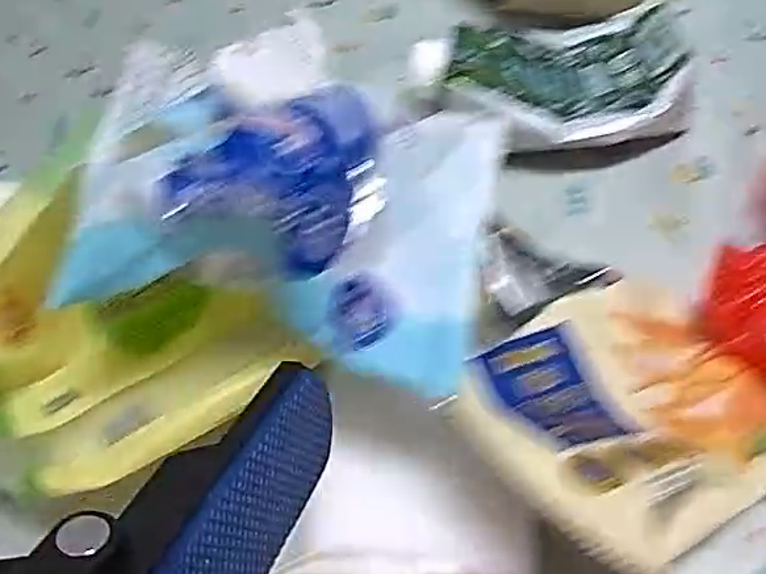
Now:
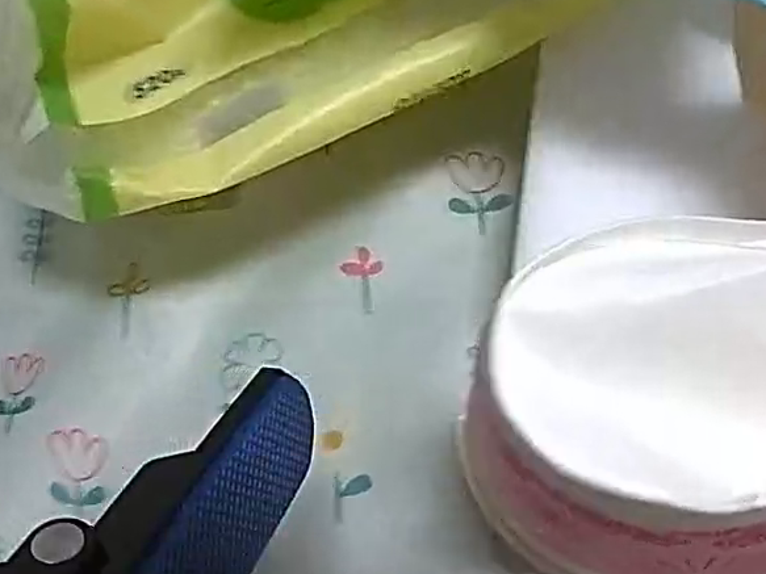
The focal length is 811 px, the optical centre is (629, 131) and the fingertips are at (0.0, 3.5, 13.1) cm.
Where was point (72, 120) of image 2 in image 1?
[10, 434]
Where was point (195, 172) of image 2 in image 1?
[99, 468]
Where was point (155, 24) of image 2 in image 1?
[56, 359]
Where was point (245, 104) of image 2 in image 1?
[128, 415]
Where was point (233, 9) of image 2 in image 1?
[109, 345]
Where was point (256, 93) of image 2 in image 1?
[135, 407]
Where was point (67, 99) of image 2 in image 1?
[4, 415]
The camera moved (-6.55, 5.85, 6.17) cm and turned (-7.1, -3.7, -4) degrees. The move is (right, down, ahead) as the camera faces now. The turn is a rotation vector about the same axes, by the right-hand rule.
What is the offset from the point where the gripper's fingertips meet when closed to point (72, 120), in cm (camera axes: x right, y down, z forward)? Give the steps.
Match in image 1: (10, 434)
Lens distortion: too large to triangulate
Depth ≈ 14.2 cm
Right of the camera ≈ -11.8 cm
Down from the camera ≈ -0.2 cm
Offset = (right, down, depth) - fingertips = (-11.8, -0.2, 14.2) - (0.0, 3.5, 13.1) = (-11.8, -3.7, 1.1) cm
Between the fingers? no
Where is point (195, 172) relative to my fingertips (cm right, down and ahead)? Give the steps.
Match in image 1: (99, 468)
Lens distortion: too large to triangulate
Depth ≈ 14.9 cm
Right of the camera ≈ -8.9 cm
Down from the camera ≈ 0.8 cm
Offset = (right, down, depth) - fingertips = (-8.9, 0.8, 14.9) - (0.0, 3.5, 13.1) = (-8.9, -2.7, 1.8) cm
Between the fingers? no
